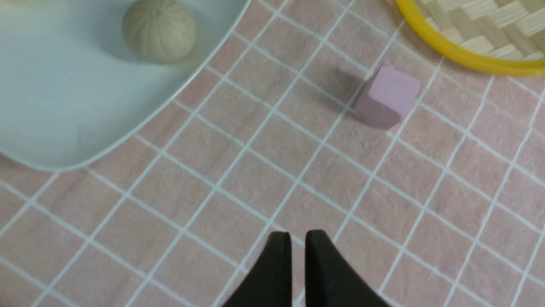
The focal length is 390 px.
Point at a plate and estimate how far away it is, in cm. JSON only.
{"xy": [84, 94], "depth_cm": 29.8}
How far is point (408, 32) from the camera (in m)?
0.36
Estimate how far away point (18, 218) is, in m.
0.27
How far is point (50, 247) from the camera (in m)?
0.27
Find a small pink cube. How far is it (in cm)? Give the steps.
Pixel: (385, 102)
Endpoints: (372, 124), (401, 72)
Size in pixels = √((401 − 372)² + (124 − 72)²) = 60 px
Real size ≈ 4.8 cm
Depth = focal length × real size ÷ size in pixels = 390 × 4.8 ÷ 60 = 31.2 cm
